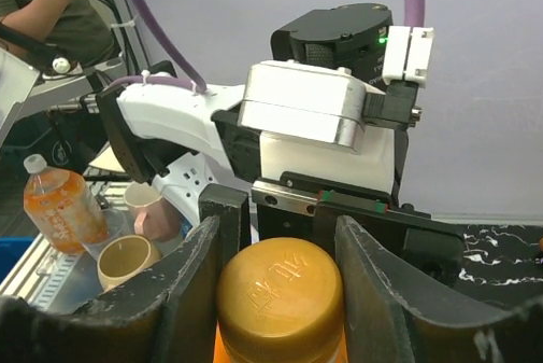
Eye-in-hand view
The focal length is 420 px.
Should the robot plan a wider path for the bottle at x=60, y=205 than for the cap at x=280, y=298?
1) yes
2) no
1)
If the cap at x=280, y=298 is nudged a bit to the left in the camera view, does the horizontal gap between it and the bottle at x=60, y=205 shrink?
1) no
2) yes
2)
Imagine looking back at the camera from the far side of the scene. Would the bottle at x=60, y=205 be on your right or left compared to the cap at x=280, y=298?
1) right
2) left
1)
